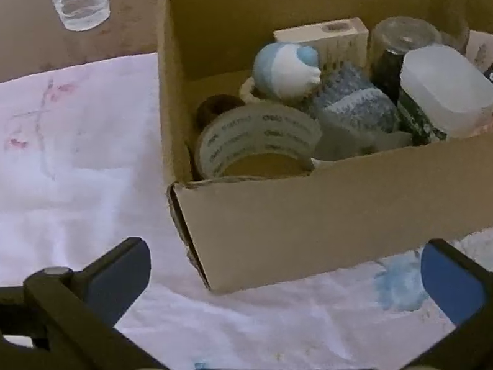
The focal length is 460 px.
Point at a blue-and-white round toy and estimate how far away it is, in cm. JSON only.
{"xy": [289, 68], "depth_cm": 32.9}
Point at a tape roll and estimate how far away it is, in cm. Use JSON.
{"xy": [257, 139], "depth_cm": 32.8}
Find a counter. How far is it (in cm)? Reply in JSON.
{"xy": [43, 164], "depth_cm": 33.8}
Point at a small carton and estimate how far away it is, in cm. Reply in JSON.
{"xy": [329, 35], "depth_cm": 37.8}
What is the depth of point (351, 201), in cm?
21.7
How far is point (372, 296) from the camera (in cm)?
26.1
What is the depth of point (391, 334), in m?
0.24
